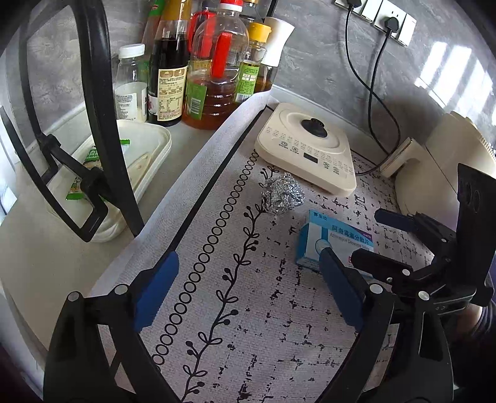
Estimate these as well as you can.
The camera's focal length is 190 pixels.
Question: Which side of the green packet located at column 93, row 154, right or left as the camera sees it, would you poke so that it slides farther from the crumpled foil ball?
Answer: Right

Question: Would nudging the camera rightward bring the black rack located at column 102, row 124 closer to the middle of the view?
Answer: No

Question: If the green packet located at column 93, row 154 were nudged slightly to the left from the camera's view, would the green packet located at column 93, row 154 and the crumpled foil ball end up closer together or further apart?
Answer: Further apart

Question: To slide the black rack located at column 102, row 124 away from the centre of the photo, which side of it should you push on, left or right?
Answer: Right

